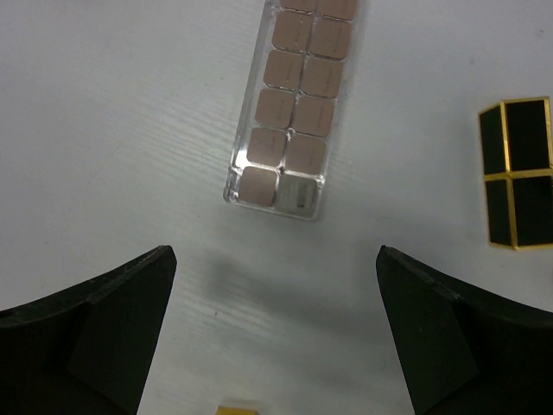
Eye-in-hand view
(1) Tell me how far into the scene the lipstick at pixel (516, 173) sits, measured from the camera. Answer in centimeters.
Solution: 16.3 cm
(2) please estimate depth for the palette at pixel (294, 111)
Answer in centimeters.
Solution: 18.1 cm
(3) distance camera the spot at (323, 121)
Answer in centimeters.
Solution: 17.8 cm
